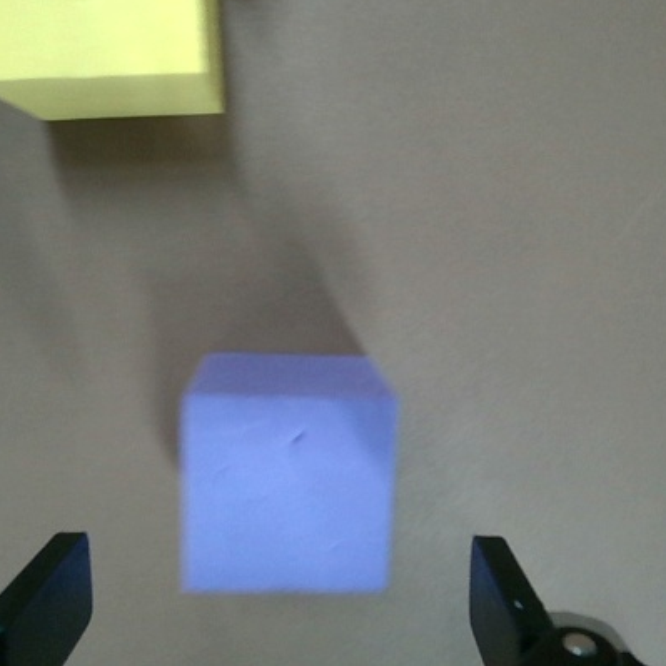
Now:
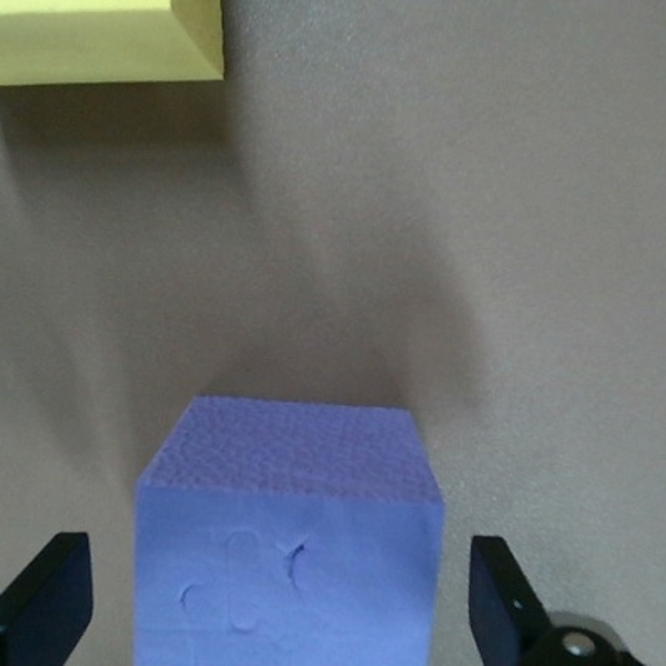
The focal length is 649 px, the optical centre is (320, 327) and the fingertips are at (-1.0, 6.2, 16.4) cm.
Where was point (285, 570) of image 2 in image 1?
[289, 454]
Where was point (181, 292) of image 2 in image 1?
[191, 276]
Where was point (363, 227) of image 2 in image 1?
[328, 221]
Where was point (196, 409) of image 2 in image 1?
[211, 359]
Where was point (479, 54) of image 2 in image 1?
[410, 91]
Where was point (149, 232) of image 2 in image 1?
[168, 230]
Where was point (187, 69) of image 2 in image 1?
[198, 106]
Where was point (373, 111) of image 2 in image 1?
[333, 134]
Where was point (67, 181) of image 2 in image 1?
[104, 191]
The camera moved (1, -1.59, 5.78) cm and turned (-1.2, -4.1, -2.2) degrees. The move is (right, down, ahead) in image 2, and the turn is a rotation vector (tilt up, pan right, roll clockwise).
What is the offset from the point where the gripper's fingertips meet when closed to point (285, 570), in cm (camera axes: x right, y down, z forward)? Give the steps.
Match in image 1: (289, 454)
Lens distortion: small
Corrected for the turn = (289, 454) rotated by (1.2, 4.1, 2.2) degrees = (331, 439)
Disparity in y = 439 - 570 = -131 px
Pixels from centre = 439 - 327 = 112 px
Depth = (focal length × move down - pixels from centre × move ahead) / disparity = (649 × (-1.59) - 112 × 5.78) / (-131) = (-1031.91 - 647.36) / (-131) = -1679.27 / (-131) = 12.8 cm
Right of the camera = (x - centre x) × depth / focal length = (285 - 320) × 12.8 / 649 = -0.7 cm
Down from the camera = (y - centre y) × depth / focal length = (570 - 327) × 12.8 / 649 = 4.8 cm
Offset = (right, down, depth) - fingertips = (-0.7, 4.8, 12.8) - (-1.0, 6.2, 16.4) = (0.3, -1.4, -3.6) cm
Would closing now pinch that exact spot? maybe
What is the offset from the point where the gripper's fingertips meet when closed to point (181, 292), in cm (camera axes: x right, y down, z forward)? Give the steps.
Match in image 1: (191, 276)
Lens distortion: small
Corrected for the turn = (191, 276) rotated by (1.2, 4.1, 2.2) degrees = (241, 259)
Disparity in x = 241 - 181 = 60 px
Pixels from centre = 241 - 320 = -79 px
Depth = (focal length × move right - pixels from centre × move ahead) / disparity = (649 × 1 - (-79) × 5.78) / 60 = (649 - (-456.62)) / 60 = 1105.62 / 60 = 18.4 cm
Right of the camera = (x - centre x) × depth / focal length = (181 - 320) × 18.4 / 649 = -3.9 cm
Down from the camera = (y - centre y) × depth / focal length = (292 - 327) × 18.4 / 649 = -1.0 cm
Offset = (right, down, depth) - fingertips = (-3.9, -1.0, 18.4) - (-1.0, 6.2, 16.4) = (-2.9, -7.2, 2.0) cm
Would closing now pinch that exact spot? no
